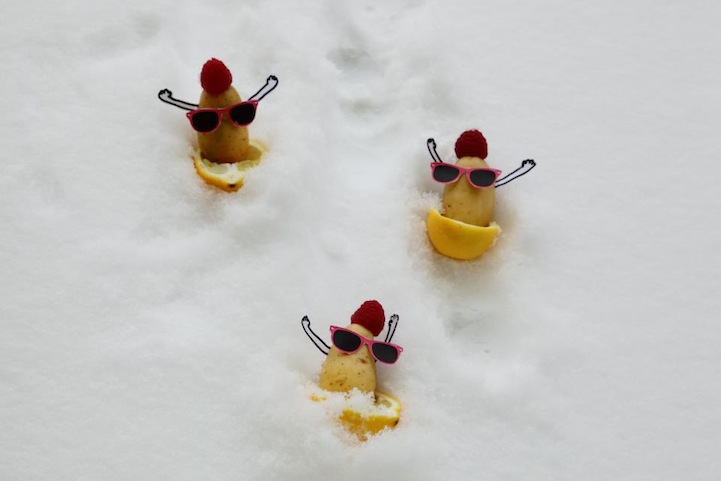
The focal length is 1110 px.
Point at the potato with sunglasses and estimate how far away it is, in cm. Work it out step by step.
Pixel: (467, 198)
Opposite edges: (457, 258), (478, 131)
Apparent size = sqrt((478 - 457)**2 + (258 - 131)**2) = 129 px
True size ~ 11.8 cm
Distance = focal length * true size / apparent size = 1110 * 11.8 / 129 = 101.5 cm
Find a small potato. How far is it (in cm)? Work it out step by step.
Pixel: (225, 133)
Opposite edges: (219, 94), (227, 162)
Apparent size = sqrt((227 - 219)**2 + (162 - 94)**2) = 68 px
True size ~ 6.4 cm
Distance = focal length * true size / apparent size = 1110 * 6.4 / 68 = 104.5 cm
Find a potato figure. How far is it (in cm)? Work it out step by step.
Pixel: (359, 370)
Opposite edges: (356, 310), (364, 440)
Apparent size = sqrt((364 - 356)**2 + (440 - 310)**2) = 130 px
True size ~ 10.9 cm
Distance = focal length * true size / apparent size = 1110 * 10.9 / 130 = 93.1 cm
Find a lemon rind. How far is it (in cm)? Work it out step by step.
Pixel: (228, 170)
Opposite edges: (200, 177), (267, 150)
Apparent size = sqrt((267 - 200)**2 + (177 - 150)**2) = 72 px
True size ~ 6.7 cm
Distance = focal length * true size / apparent size = 1110 * 6.7 / 72 = 103.3 cm
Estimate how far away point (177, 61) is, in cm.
110.7
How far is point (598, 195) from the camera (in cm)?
110.3
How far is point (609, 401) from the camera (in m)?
0.977
